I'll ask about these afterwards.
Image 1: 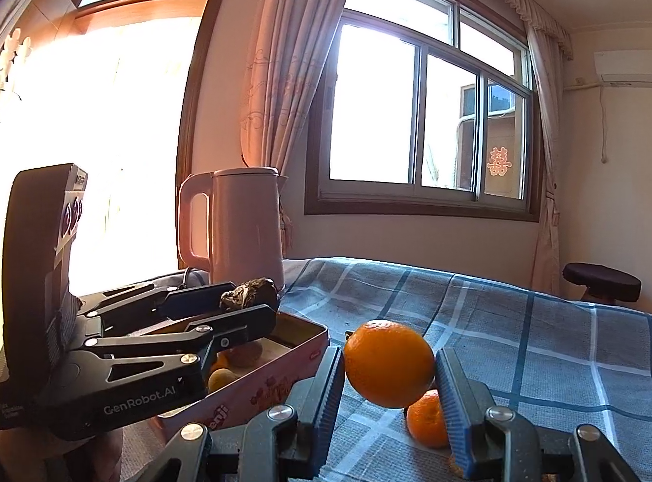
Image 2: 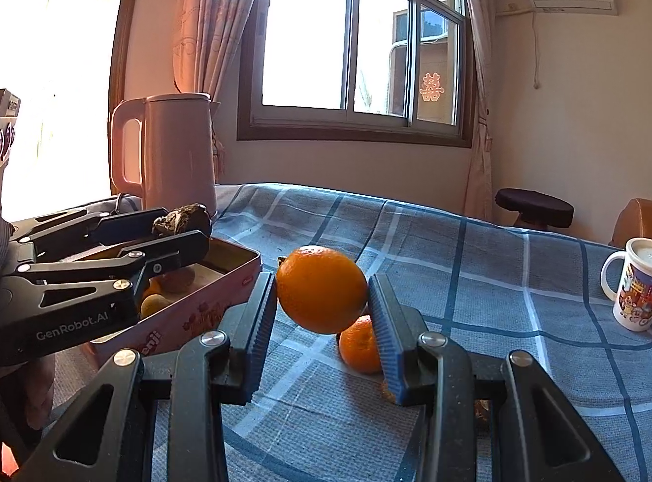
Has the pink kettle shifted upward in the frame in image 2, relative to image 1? yes
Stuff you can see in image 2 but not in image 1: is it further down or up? down
